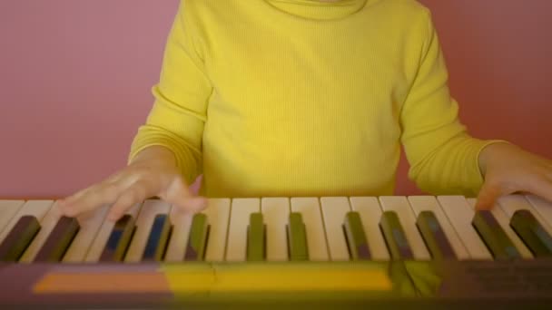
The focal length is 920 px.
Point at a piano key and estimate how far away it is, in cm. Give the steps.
Location: (506, 228)
Opposite edges: (473, 198), (532, 256)
Apparent size = sqrt((532 - 473)**2 + (256 - 198)**2) = 83 px
Physical size ~ 6.1 cm
Distance from the camera = focal length * physical size / apparent size = 920 * 6.1 / 83 = 67.6 cm
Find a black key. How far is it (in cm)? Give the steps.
Location: (434, 236)
Opposite edges: (420, 212), (448, 258)
Apparent size = sqrt((448 - 420)**2 + (258 - 212)**2) = 54 px
Physical size ~ 3.8 cm
Distance from the camera = focal length * physical size / apparent size = 920 * 3.8 / 54 = 64.7 cm
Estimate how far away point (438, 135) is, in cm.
86.2
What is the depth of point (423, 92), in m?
0.866
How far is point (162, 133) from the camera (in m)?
0.826
